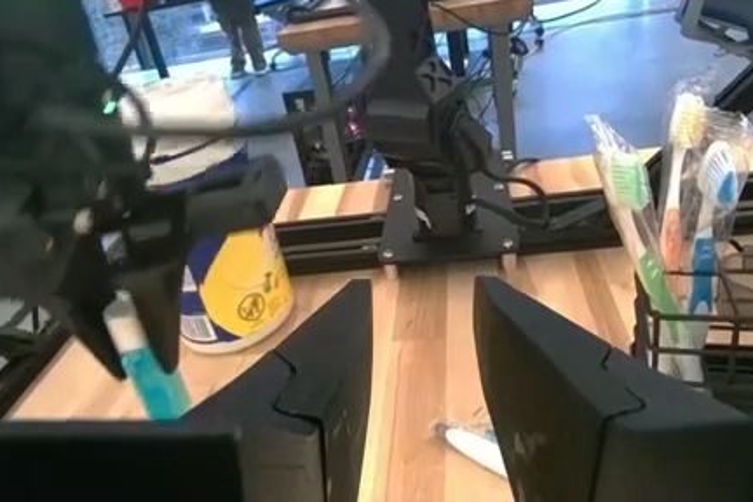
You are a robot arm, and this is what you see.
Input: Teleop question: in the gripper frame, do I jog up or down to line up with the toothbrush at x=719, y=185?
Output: Down.
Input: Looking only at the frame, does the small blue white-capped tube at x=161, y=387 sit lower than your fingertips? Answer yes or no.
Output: Yes.
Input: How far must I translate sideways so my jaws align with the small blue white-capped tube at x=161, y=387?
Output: Left 12.2 cm.
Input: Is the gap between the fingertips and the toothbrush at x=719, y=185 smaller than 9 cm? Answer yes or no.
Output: No.
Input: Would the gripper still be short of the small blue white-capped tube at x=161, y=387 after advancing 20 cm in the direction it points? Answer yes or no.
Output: No.
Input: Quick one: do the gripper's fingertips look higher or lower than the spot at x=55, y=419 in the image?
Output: Higher.
